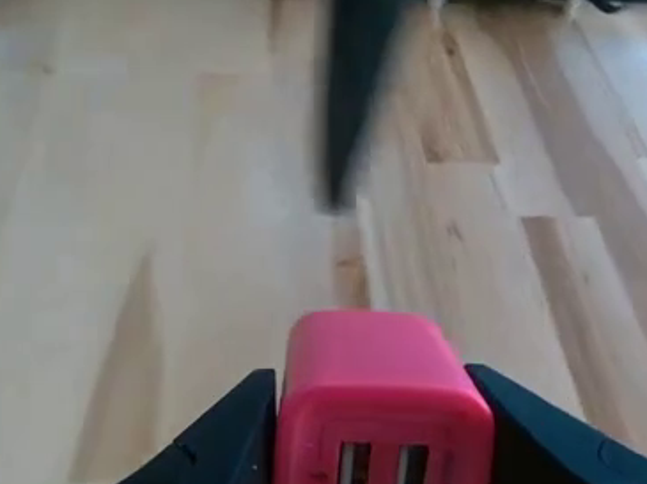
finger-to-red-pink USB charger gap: 0.028 m
